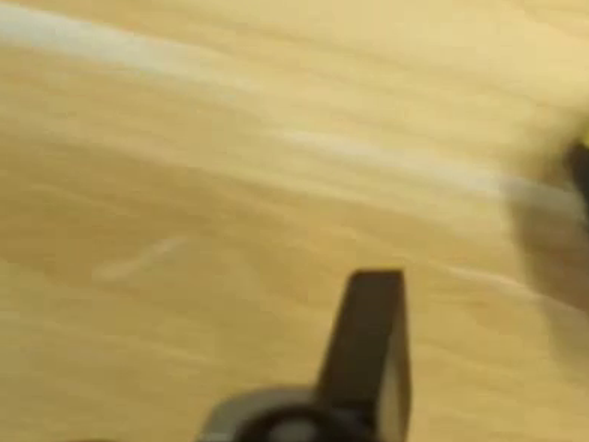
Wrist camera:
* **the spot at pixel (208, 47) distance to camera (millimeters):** 224
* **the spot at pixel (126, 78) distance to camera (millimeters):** 228
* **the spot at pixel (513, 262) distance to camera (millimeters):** 233
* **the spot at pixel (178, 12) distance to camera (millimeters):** 222
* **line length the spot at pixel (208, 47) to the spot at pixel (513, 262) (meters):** 0.08
